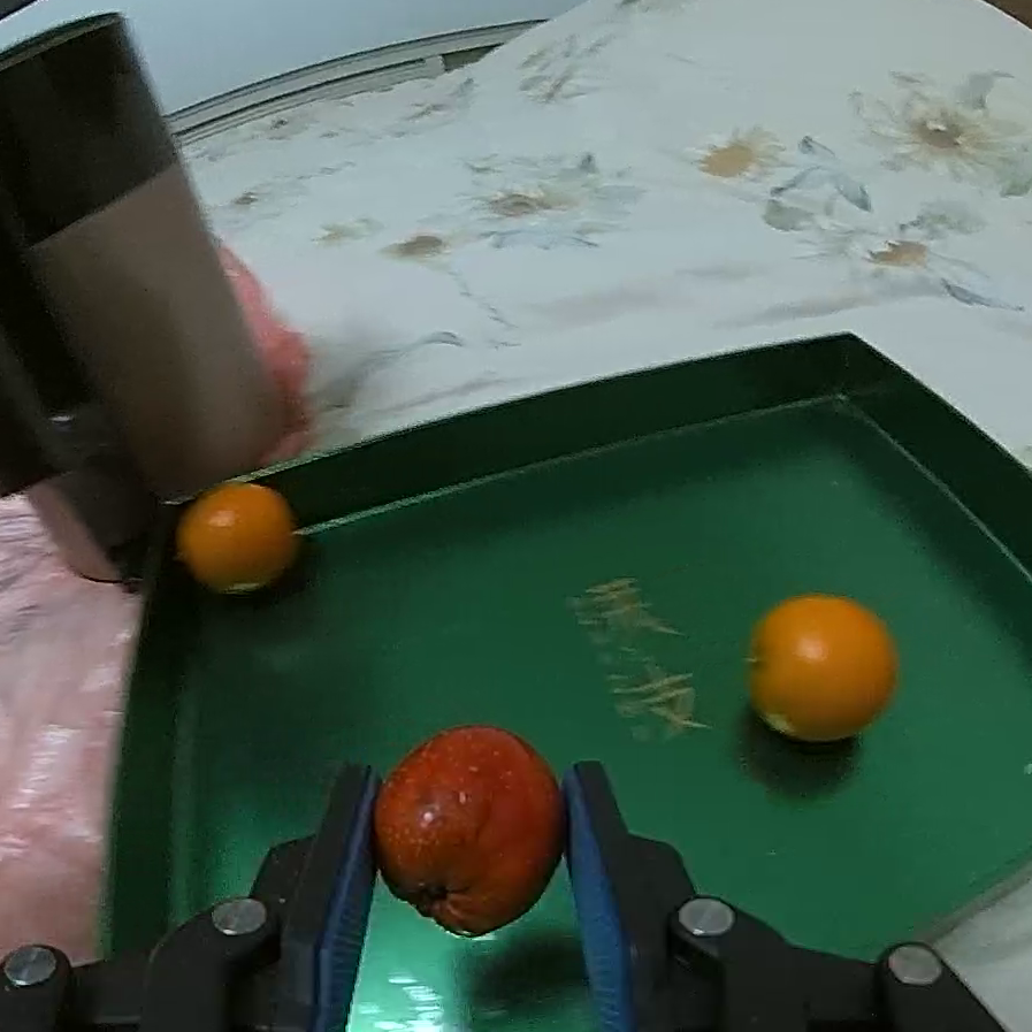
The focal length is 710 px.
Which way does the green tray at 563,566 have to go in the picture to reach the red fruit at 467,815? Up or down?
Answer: Down.
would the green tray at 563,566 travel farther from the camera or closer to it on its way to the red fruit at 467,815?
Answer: Closer.
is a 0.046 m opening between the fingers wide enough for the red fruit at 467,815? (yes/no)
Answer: Yes.
